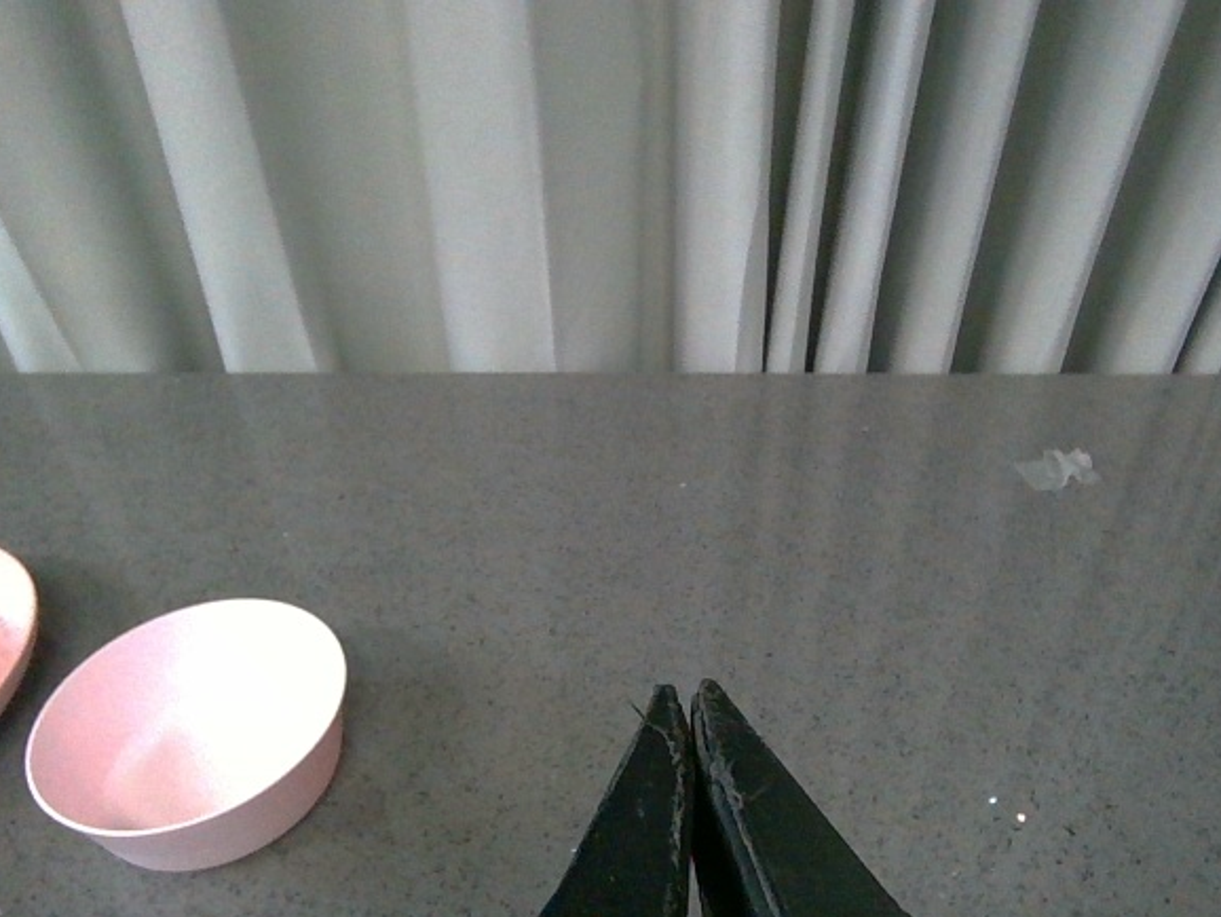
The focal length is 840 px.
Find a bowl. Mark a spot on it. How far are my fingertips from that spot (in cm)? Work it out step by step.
Where the fingertips would meet: at (685, 706), depth ≈ 10.0 cm
Bowl: at (189, 744), depth ≈ 35.9 cm
Ahead = object depth - fingertip depth = 35.9 - 10.0 = 25.9 cm
Right of the fingertips ≈ -19.3 cm
Down from the fingertips ≈ 7.5 cm
Straight-line distance = √(ahead² + right² + down²) = √(25.9² + (-19.3)² + 7.5²) = 33.2 cm
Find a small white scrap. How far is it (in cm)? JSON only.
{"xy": [1053, 470], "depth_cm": 54.8}
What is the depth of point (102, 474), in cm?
54.4
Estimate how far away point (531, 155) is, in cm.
54.8
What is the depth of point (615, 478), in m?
0.538
